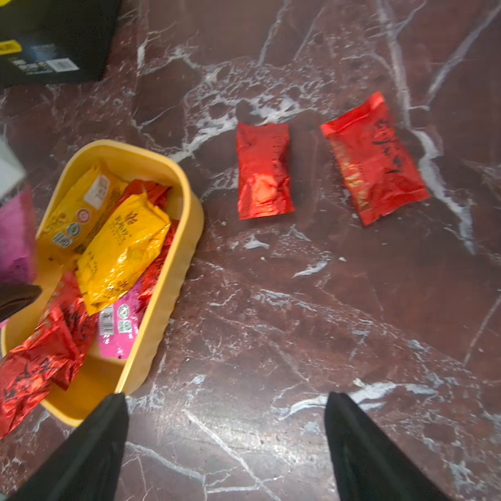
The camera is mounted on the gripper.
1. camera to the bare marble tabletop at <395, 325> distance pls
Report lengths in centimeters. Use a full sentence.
The distance from the camera to the bare marble tabletop at <395, 325> is 24.2 centimeters.
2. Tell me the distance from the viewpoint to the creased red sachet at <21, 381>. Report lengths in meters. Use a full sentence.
From where the picture was taken, the creased red sachet at <21, 381> is about 0.245 meters away.
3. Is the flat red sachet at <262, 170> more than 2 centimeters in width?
Yes.
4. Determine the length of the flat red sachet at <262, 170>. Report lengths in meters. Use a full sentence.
The real-world length of the flat red sachet at <262, 170> comes to approximately 0.092 meters.
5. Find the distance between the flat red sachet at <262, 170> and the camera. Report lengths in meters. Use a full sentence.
Seen from the camera, the flat red sachet at <262, 170> lies at a depth of 0.271 meters.
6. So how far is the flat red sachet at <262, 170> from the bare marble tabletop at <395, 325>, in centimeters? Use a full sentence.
The distance of the flat red sachet at <262, 170> from the bare marble tabletop at <395, 325> is about 17.4 centimeters.
